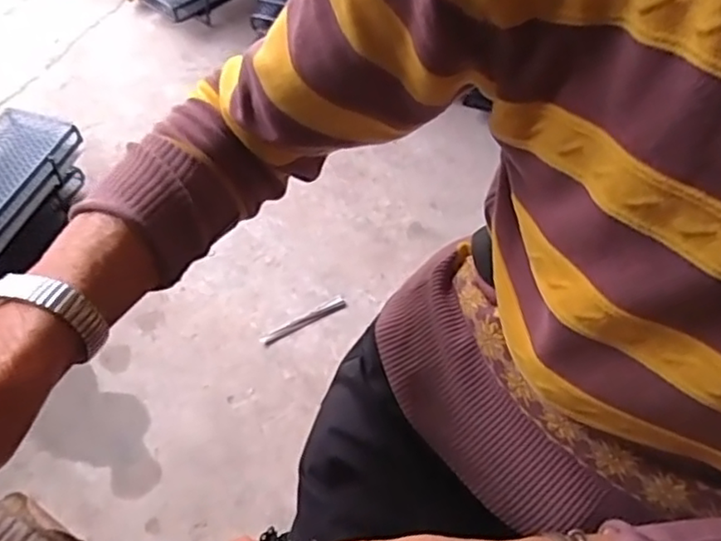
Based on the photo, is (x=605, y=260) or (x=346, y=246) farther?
(x=346, y=246)

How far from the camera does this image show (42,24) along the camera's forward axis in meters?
1.648

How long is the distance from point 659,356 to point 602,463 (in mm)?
112

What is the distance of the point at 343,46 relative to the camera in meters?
0.293

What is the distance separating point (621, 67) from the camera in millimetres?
215

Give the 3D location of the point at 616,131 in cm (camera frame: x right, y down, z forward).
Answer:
(9.3, -5.1, 22.7)

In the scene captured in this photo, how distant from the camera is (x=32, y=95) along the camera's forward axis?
4.910 ft

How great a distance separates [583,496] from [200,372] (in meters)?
0.854

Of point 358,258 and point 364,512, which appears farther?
point 358,258

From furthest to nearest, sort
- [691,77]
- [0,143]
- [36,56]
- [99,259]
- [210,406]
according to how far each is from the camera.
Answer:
[36,56]
[0,143]
[210,406]
[99,259]
[691,77]

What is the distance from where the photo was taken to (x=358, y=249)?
4.199 feet

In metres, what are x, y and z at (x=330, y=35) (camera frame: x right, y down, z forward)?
(-0.013, -0.107, 0.292)

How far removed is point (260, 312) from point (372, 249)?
25.2 cm

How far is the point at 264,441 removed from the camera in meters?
1.052

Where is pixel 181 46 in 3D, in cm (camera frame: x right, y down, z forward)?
(-44.1, -55.3, 161.4)

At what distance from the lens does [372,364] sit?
1.612 feet

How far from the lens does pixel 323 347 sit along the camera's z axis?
3.736 feet

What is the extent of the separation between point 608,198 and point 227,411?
3.089ft

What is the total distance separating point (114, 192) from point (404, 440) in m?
0.260

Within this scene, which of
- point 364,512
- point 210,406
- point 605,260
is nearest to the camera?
point 605,260

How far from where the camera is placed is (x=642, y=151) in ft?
0.718

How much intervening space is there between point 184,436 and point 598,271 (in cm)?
92.3

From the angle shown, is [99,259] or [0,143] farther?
[0,143]
